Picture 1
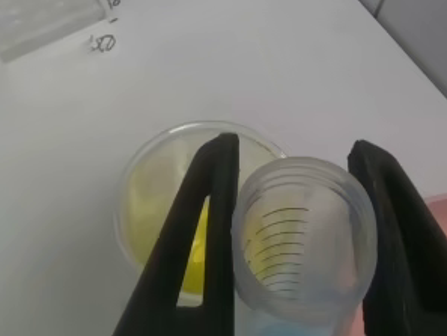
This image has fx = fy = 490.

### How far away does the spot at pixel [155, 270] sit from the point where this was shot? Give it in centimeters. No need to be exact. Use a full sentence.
From where the picture was taken, the spot at pixel [155, 270] is about 8 centimeters away.

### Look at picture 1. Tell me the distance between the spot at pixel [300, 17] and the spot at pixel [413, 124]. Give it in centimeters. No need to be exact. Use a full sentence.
A string stretched from the spot at pixel [300, 17] to the spot at pixel [413, 124] would measure 12 centimeters.

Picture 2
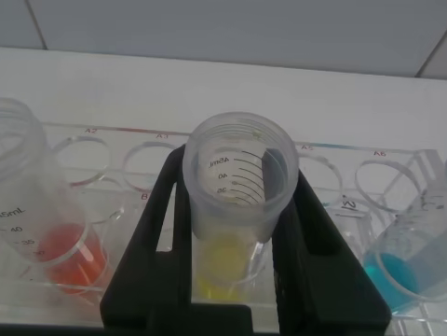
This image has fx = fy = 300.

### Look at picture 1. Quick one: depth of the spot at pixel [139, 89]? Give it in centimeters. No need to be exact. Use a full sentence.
The spot at pixel [139, 89] has a depth from the camera of 35 centimeters.

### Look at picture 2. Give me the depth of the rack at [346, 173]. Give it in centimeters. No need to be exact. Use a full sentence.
The rack at [346, 173] lies at roughly 24 centimeters from the camera.

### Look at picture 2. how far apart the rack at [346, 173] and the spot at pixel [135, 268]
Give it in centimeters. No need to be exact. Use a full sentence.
The real-world distance between the rack at [346, 173] and the spot at pixel [135, 268] is approximately 21 centimeters.

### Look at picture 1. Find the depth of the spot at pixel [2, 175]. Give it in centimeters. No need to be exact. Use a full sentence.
The z-distance from the camera to the spot at pixel [2, 175] is 32 centimeters.

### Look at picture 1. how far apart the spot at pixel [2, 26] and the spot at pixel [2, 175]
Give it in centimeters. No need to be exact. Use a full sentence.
The estimated distance from the spot at pixel [2, 175] to the spot at pixel [2, 26] is 12 centimeters.

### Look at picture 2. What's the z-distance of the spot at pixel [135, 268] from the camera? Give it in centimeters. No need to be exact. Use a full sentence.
The spot at pixel [135, 268] has a depth from the camera of 7 centimeters.

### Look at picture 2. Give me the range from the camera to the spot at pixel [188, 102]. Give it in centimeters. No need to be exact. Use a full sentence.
The spot at pixel [188, 102] is at a depth of 29 centimeters.

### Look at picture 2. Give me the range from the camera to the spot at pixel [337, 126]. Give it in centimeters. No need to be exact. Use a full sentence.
The distance between the lens and the spot at pixel [337, 126] is 28 centimeters.

